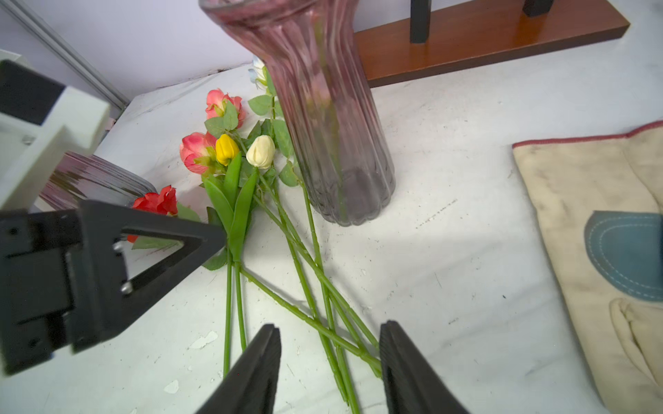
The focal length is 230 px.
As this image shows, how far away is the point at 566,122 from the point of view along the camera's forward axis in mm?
261

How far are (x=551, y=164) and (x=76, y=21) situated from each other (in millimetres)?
932

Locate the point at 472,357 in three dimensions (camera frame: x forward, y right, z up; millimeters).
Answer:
(187, 117, -117)

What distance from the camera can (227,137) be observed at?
37.1 centimetres

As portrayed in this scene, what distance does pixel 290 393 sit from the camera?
210 millimetres

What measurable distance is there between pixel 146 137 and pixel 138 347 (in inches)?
17.23

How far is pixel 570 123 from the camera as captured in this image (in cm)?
25.9

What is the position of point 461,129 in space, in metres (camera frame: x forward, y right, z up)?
(0.298, 0.172, 0.088)

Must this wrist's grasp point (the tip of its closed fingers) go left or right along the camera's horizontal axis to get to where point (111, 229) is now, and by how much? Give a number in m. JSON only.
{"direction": "left", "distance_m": 0.115}

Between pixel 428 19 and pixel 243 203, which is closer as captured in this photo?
pixel 243 203

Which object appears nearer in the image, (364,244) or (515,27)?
(364,244)

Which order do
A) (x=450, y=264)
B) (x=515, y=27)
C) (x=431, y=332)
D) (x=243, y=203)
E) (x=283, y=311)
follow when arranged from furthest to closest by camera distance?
(x=515, y=27), (x=243, y=203), (x=283, y=311), (x=450, y=264), (x=431, y=332)

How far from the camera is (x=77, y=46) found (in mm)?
587

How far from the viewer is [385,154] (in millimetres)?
243

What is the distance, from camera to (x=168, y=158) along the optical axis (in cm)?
46.2

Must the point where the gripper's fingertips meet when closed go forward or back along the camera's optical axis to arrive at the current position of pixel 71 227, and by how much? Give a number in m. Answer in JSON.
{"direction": "forward", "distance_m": 0.026}

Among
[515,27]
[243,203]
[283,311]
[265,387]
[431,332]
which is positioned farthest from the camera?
[515,27]

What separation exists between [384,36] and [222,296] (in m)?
0.47

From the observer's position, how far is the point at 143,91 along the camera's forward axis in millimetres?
678

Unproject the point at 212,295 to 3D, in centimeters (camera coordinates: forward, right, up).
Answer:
(28.3, -14.0, -10.5)

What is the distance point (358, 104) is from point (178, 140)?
1.497 ft

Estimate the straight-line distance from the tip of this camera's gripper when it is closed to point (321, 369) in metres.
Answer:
0.15

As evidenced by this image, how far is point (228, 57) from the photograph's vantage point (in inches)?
22.02

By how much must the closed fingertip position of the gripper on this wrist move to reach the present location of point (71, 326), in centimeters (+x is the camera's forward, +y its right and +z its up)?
(1.2, -11.9, -0.3)

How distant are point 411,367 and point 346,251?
192mm

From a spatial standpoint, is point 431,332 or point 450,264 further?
point 450,264

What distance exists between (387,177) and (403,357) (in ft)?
0.66
